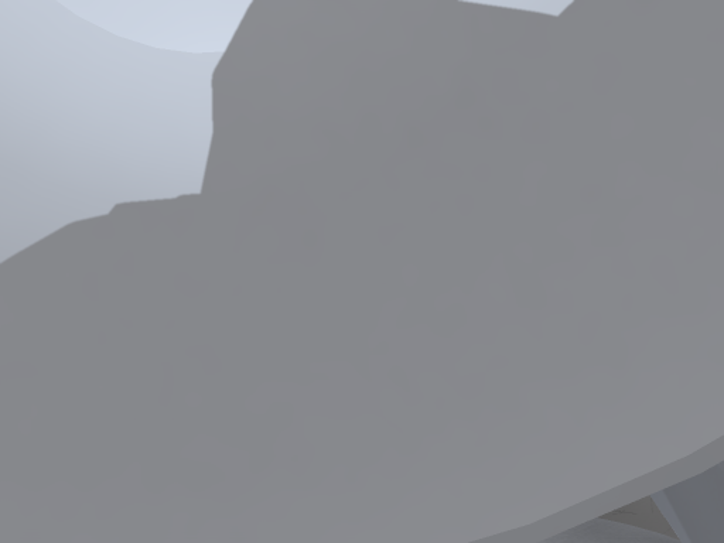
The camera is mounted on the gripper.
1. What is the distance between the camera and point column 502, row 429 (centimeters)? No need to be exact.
Approx. 6 cm
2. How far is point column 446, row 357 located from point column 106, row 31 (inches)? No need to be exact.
Approx. 3 in
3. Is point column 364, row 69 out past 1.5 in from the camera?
Yes
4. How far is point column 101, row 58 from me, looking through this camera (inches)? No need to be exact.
Approx. 3 in
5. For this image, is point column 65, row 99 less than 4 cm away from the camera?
No
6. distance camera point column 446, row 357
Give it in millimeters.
Approx. 65 mm
